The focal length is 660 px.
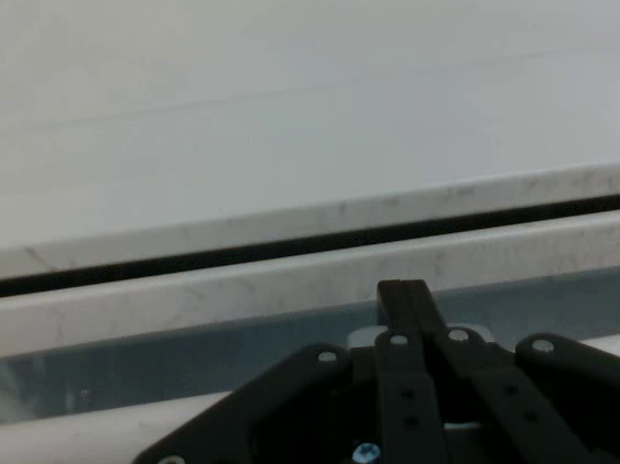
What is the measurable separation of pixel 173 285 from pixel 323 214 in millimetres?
51

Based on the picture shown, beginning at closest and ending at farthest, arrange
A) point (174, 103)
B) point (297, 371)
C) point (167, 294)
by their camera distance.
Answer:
point (297, 371)
point (167, 294)
point (174, 103)

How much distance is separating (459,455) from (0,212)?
6.42 inches

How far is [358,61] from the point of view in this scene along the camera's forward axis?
9.62 inches

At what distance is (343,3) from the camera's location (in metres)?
0.264

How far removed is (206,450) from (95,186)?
0.421ft

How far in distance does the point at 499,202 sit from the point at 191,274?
100 millimetres

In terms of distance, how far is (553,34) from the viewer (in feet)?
0.813

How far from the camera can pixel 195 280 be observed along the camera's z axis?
195 millimetres

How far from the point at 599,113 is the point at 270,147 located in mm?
109

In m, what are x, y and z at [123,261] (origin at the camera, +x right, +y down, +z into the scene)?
(-0.059, 0.009, 0.211)

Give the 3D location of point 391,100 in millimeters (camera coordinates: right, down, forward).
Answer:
(28, -46, 232)

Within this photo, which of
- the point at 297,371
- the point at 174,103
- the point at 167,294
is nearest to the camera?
the point at 297,371

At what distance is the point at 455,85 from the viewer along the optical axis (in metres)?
0.235

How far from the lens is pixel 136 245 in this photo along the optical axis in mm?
208

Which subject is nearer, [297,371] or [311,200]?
[297,371]

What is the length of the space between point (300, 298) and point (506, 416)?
0.329 feet

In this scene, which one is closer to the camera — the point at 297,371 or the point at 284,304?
the point at 297,371

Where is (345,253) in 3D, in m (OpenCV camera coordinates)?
(0.011, 0.006, 0.200)

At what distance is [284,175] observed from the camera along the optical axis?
8.44 inches

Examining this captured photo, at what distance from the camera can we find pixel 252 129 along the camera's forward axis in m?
0.227

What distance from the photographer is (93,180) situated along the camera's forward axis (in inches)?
8.51

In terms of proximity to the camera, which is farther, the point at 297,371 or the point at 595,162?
the point at 595,162
